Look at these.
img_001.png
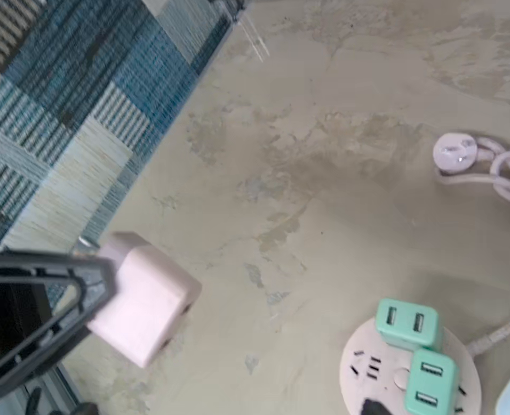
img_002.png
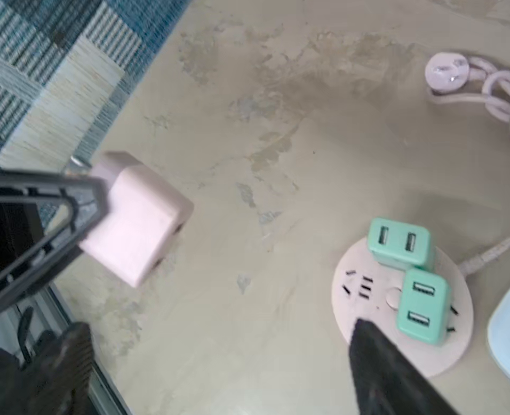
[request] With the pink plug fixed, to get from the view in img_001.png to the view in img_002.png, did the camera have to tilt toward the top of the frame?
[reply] no
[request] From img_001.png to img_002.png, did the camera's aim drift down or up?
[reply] down
